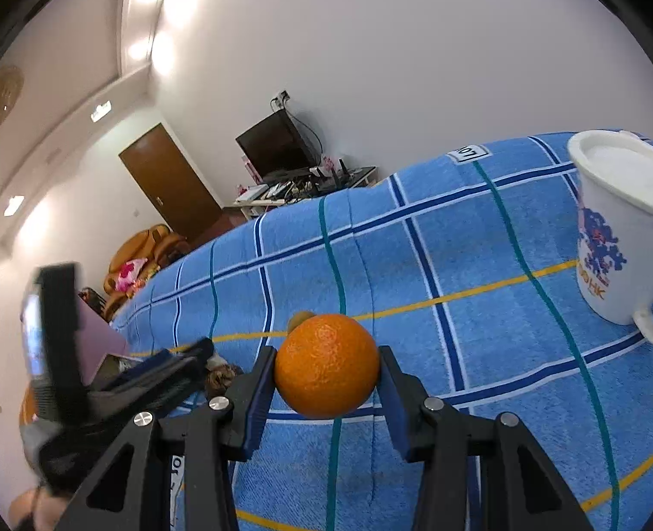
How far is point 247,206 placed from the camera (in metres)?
2.40

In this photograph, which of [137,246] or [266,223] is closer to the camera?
[266,223]

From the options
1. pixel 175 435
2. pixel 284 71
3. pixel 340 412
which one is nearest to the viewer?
pixel 175 435

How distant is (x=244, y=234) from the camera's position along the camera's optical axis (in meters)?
0.29

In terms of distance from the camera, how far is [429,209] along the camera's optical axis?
19.8 cm

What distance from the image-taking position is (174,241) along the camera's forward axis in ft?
9.84

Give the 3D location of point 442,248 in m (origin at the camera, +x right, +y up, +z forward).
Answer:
(0.092, 0.014, 0.195)

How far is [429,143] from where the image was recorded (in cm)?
109.9

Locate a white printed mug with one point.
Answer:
(617, 228)

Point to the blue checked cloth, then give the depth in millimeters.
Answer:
(471, 255), 185 millimeters

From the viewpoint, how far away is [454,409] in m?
0.07

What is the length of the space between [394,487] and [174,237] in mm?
3642

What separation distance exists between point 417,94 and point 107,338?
1.34m

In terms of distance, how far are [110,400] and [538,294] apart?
263 millimetres

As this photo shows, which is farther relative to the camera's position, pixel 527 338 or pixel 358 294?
pixel 358 294

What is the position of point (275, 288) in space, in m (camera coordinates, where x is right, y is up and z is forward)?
(-0.051, -0.023, 0.260)

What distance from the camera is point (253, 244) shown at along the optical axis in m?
0.28

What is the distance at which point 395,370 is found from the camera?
0.300 feet

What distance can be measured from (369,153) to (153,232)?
331.5 centimetres
